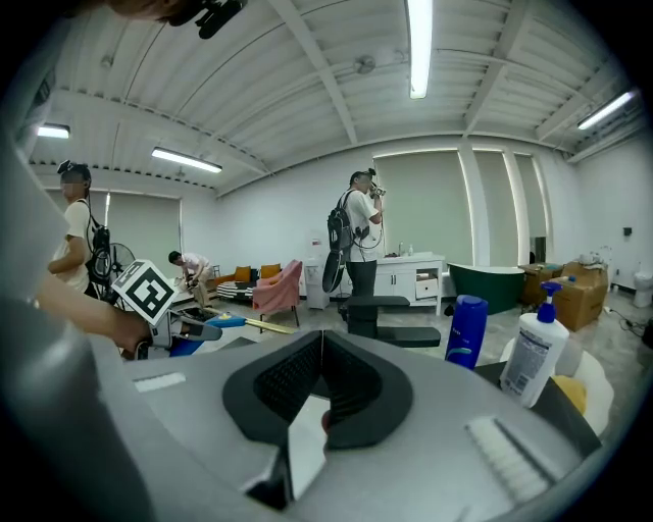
(1) Determine the distance from the surface at <292, 251> to the surface at <227, 170>.
Solution: 2.2 m
(2) At what distance from the camera does the surface at <400, 211> appear?
Solution: 2.2 m
(3) How far off is the surface at <360, 304> from whoever took this picture?
Solution: 0.2 m
